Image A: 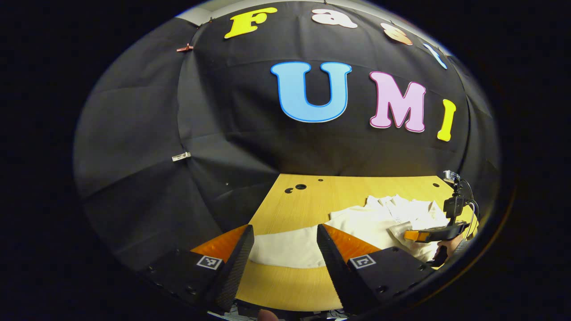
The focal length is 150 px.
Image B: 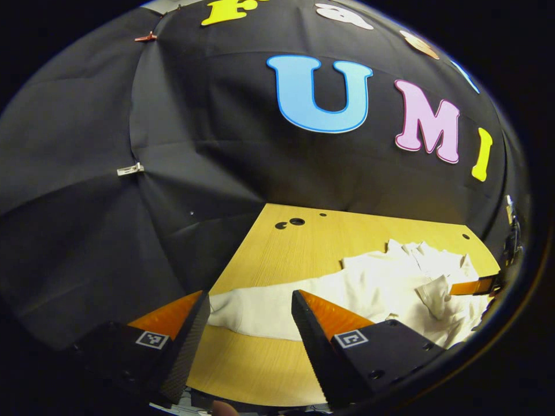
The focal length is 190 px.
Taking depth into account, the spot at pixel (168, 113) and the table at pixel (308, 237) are 0.66 meters apart.
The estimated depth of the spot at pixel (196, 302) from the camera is 0.11 meters.
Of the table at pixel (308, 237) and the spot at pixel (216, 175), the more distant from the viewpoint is the spot at pixel (216, 175).
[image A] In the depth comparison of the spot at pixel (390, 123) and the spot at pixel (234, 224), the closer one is the spot at pixel (390, 123).
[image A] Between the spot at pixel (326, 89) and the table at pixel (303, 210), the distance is 0.55 meters.
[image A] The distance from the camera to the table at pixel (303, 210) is 0.51 meters.
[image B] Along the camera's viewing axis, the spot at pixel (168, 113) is 0.48 meters out.
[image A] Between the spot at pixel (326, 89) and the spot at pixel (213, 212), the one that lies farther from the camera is the spot at pixel (213, 212).
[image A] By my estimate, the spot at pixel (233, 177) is 0.73 meters from the camera.
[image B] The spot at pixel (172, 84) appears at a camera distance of 0.44 meters.
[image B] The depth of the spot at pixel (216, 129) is 0.56 meters.
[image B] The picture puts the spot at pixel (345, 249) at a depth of 0.49 meters.
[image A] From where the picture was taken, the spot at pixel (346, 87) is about 0.48 meters away.
